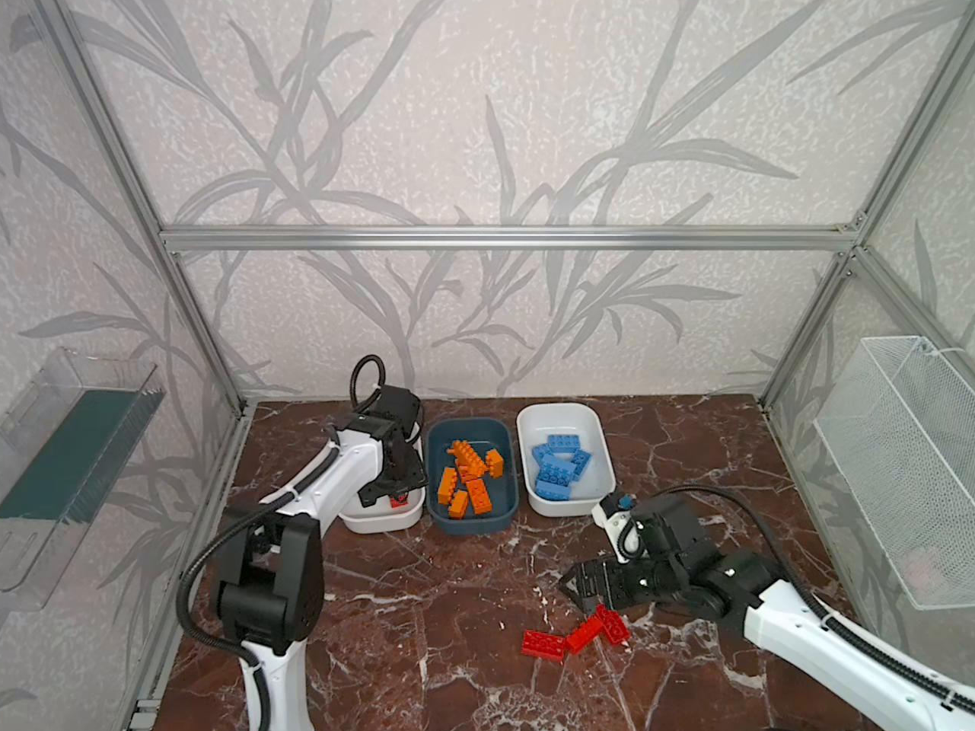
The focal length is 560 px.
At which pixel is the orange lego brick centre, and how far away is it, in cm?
(457, 510), 102.5 cm
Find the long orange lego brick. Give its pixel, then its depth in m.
(466, 458), 1.084 m
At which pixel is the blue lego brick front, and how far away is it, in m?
(580, 458), 1.091 m
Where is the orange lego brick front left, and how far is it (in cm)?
(480, 497), 104.4 cm
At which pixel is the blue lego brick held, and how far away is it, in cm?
(558, 444), 113.1 cm
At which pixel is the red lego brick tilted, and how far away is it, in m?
(579, 640), 0.874 m
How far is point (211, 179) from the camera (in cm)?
89.6
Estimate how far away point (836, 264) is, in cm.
99.8
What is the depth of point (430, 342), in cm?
116.0
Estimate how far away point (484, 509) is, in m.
1.04
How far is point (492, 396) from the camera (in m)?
1.27
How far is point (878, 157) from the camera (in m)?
0.88
